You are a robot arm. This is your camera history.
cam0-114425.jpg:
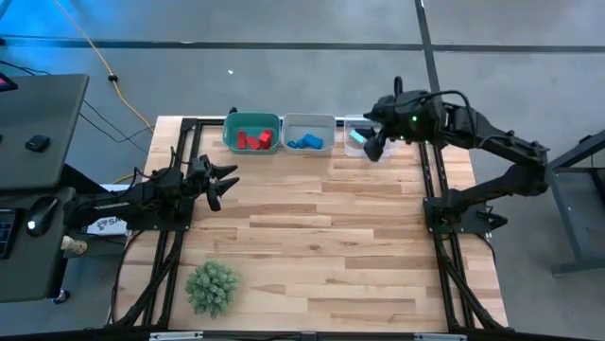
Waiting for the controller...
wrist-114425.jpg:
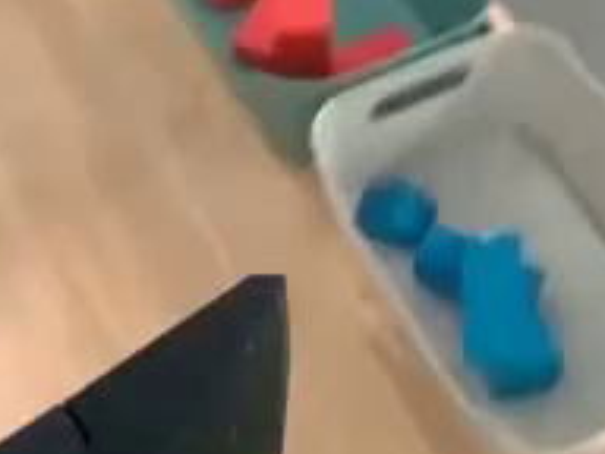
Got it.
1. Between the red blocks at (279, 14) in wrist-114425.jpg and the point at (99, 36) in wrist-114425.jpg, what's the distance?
146 millimetres
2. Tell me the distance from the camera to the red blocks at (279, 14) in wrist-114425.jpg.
521 millimetres
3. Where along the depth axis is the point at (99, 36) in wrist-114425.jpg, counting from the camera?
619 millimetres
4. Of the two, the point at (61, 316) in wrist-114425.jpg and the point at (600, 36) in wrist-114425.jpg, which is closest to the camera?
the point at (61, 316) in wrist-114425.jpg
